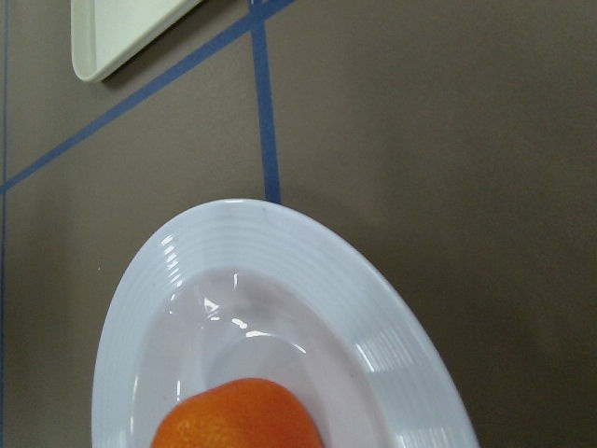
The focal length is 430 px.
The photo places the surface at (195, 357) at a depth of 224 millimeters.
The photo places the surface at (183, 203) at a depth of 268 millimeters.
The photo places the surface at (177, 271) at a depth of 215 millimeters.
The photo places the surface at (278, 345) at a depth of 194 millimeters.
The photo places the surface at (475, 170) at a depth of 157 millimeters.
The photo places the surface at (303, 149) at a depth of 209 millimeters.
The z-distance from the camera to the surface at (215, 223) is 195 millimeters.
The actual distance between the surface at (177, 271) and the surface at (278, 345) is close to 63 millimeters.
